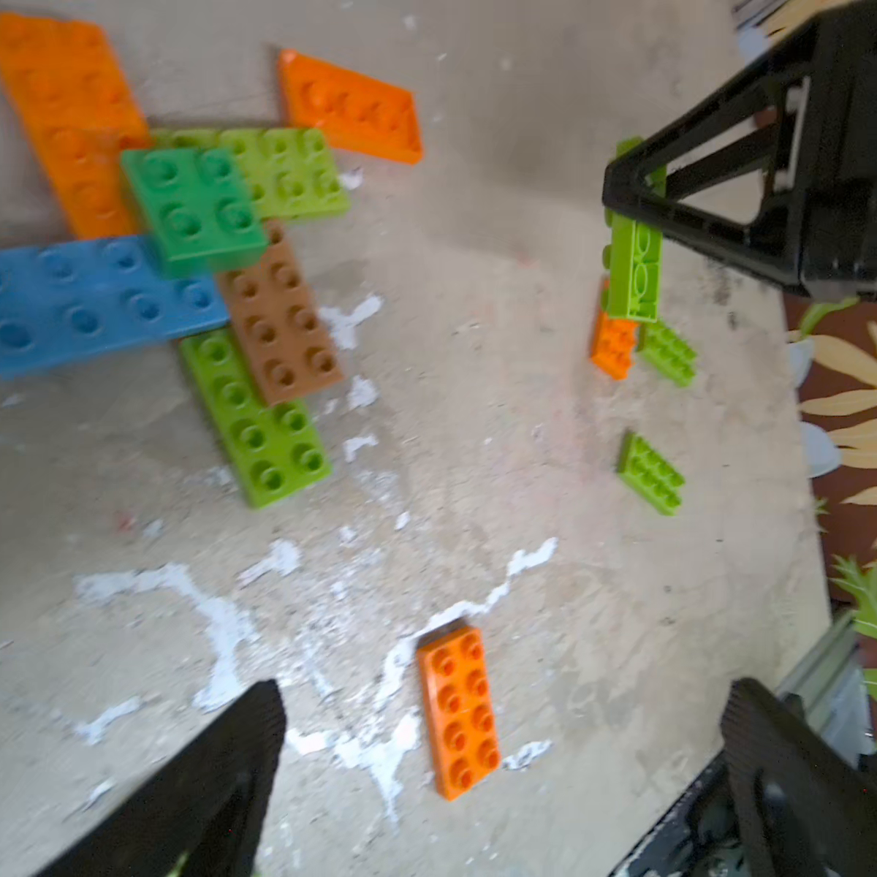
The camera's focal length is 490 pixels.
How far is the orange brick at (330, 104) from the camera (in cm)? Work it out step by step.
True size ~ 6.5 cm
Endpoints: (282, 88), (420, 136)
Apparent size = sqrt((420 - 282)**2 + (136 - 88)**2) = 146 px
Depth = focal length * true size / apparent size = 490 * 6.5 / 146 = 21.8 cm
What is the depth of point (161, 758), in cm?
16.5
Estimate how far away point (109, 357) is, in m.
0.169
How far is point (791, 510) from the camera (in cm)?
53.5
